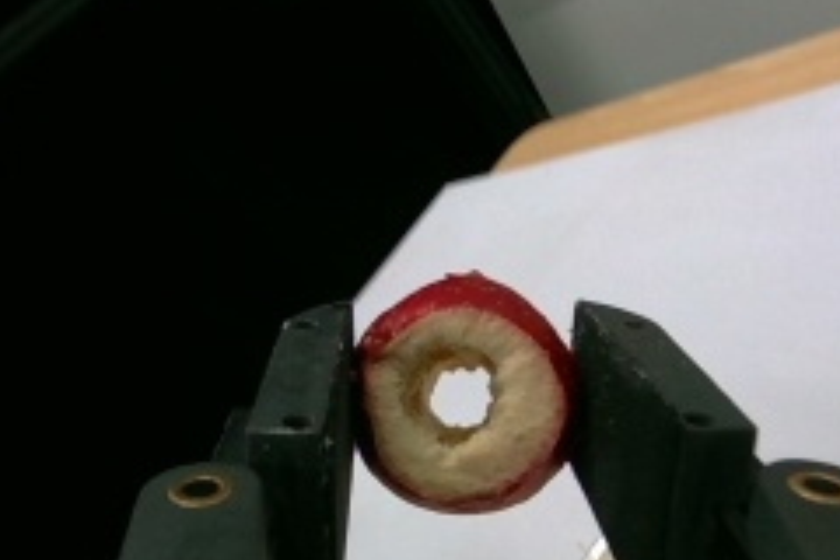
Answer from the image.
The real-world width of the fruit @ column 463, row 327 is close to 2.4 cm.
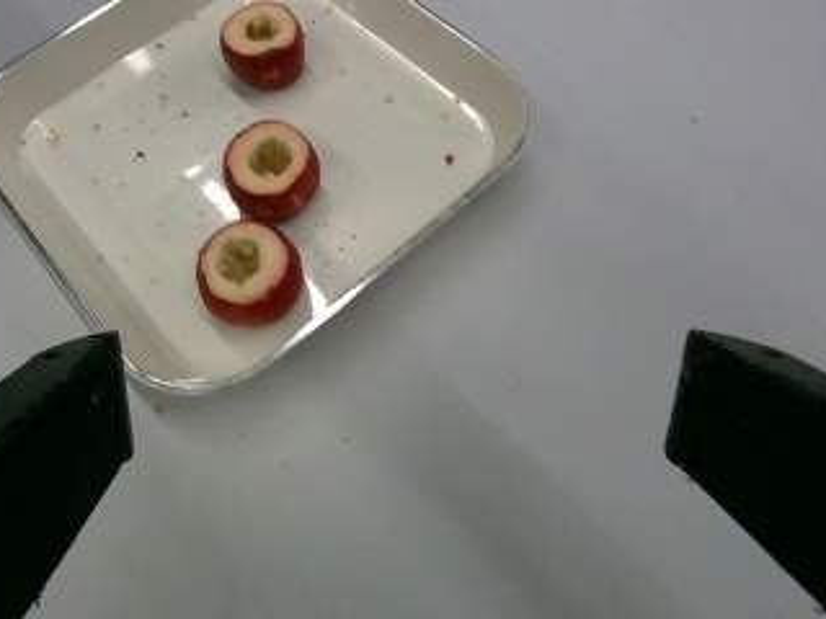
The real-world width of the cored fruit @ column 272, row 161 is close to 2.9 cm.
